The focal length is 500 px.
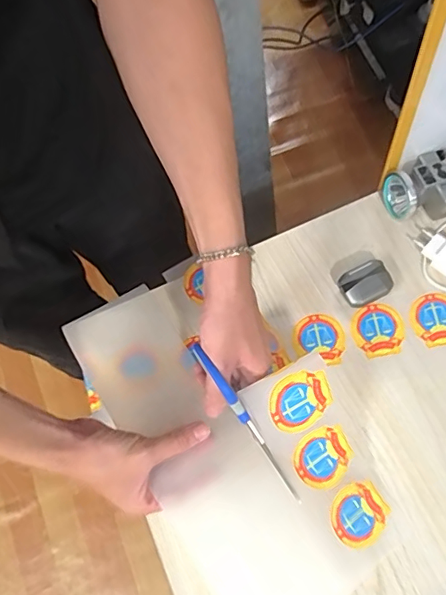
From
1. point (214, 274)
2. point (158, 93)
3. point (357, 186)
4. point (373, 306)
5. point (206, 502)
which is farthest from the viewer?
point (357, 186)

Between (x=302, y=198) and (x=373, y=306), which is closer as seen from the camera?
(x=373, y=306)

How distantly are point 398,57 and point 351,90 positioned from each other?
0.167 m

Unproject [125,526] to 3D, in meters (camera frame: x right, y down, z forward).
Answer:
(-0.243, 0.579, 1.253)

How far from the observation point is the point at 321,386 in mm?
484

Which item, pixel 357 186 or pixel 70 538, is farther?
pixel 357 186

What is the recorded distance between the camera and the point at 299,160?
5.290 ft

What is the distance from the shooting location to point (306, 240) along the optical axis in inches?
25.19

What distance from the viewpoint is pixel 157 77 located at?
40.7 centimetres

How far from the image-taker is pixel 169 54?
15.64 inches

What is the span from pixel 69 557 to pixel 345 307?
105.3 centimetres

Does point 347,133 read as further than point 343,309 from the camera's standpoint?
Yes

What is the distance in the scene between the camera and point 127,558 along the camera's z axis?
4.021ft

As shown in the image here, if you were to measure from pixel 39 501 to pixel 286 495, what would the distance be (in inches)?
39.40

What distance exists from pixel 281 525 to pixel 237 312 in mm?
238

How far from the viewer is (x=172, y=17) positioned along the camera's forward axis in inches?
15.13

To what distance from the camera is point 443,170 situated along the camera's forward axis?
598mm

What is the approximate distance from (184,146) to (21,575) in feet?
4.100

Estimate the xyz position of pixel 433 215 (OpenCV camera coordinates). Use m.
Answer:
(0.274, -0.106, 0.634)

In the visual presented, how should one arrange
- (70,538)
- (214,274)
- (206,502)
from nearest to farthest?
(214,274), (206,502), (70,538)

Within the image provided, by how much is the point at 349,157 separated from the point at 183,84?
1245mm

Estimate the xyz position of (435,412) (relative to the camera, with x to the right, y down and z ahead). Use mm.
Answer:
(241, 131, 538)

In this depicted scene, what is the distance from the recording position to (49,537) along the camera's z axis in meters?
1.279
